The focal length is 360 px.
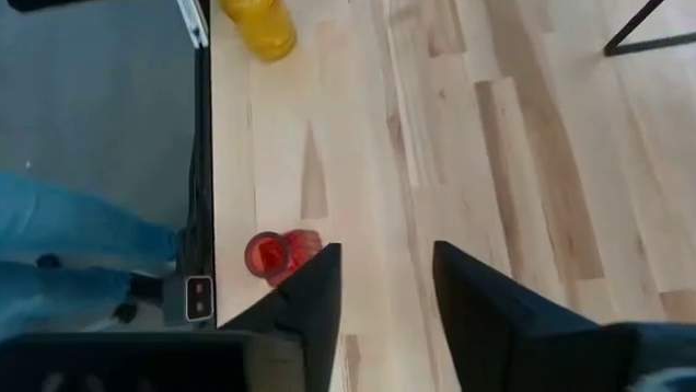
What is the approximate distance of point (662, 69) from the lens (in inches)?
14.82

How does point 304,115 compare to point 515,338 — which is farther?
point 304,115

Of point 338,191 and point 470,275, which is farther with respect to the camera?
point 338,191

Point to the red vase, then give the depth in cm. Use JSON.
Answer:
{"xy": [271, 254], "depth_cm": 28.6}

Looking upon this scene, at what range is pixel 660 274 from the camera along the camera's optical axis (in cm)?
33.6

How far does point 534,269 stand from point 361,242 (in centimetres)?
17.8

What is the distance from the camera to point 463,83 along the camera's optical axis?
0.405m

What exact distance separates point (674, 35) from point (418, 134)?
0.988 feet

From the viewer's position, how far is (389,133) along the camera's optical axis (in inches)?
15.96

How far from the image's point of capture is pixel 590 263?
0.347 metres

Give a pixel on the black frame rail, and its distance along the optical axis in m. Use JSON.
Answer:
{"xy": [200, 163], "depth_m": 0.430}

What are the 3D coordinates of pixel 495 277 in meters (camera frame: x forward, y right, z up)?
(0.078, 0.033, -0.018)

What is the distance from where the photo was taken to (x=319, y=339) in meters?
0.068

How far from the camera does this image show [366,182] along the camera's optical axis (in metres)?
0.397

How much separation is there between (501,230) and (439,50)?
0.221m

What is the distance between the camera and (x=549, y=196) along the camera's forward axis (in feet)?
1.201

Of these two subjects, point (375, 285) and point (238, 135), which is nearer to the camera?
point (375, 285)

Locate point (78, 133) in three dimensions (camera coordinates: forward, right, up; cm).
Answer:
(132.8, -100.5, 23.5)

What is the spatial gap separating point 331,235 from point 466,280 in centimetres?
31.6
